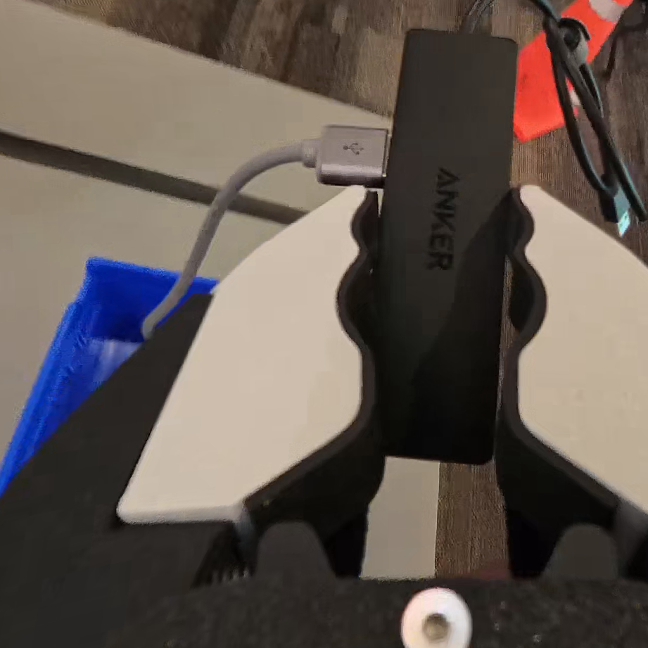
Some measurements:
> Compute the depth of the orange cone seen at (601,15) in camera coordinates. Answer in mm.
1329 millimeters
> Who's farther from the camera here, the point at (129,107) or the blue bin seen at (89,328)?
the point at (129,107)
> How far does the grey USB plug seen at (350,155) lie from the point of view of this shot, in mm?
139 millimeters
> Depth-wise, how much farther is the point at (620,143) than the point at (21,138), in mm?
1234 millimeters
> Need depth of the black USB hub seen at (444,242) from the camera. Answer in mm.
126 millimeters
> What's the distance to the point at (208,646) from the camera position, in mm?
56 millimeters
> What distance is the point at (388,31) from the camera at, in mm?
1681 millimeters
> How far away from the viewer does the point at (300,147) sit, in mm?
164 millimeters
